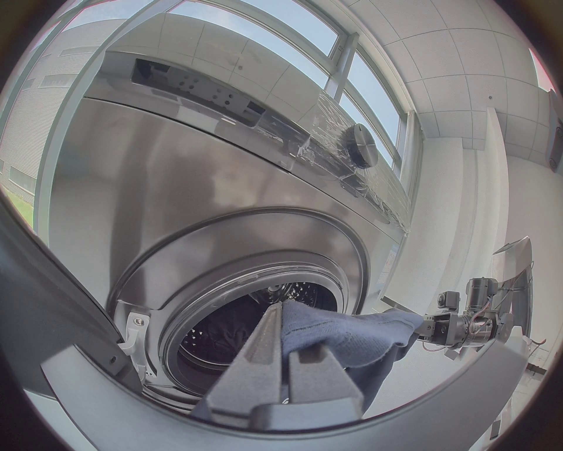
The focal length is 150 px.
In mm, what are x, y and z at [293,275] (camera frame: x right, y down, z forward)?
(14, 59, 172)

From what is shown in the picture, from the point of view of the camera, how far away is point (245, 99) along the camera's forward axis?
0.097 metres

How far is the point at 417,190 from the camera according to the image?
1805 mm

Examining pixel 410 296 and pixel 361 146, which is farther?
pixel 410 296

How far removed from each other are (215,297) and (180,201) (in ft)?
0.316

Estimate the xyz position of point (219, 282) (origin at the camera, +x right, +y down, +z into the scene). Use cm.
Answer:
(-6.0, 5.6, 13.7)

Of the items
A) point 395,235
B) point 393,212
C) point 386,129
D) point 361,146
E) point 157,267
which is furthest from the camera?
point 386,129

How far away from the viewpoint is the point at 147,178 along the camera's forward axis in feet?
0.283

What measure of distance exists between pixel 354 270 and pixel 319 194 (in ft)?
0.535

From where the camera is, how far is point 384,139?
1479mm

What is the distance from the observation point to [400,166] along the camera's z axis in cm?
168.0

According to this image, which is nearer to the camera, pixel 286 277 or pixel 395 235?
pixel 286 277

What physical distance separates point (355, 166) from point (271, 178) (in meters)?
0.111

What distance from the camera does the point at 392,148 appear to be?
1.605 metres

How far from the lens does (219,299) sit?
13.6cm

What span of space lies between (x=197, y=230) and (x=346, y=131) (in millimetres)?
192

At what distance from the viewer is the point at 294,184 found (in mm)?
142

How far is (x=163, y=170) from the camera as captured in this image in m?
0.090

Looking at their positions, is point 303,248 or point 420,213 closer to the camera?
point 303,248

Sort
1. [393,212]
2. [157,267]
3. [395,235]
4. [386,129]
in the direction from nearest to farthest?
1. [157,267]
2. [393,212]
3. [395,235]
4. [386,129]

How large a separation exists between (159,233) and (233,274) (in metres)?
0.077

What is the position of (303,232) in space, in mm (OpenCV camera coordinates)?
(26, 8, 169)

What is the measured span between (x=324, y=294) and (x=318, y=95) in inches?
12.00
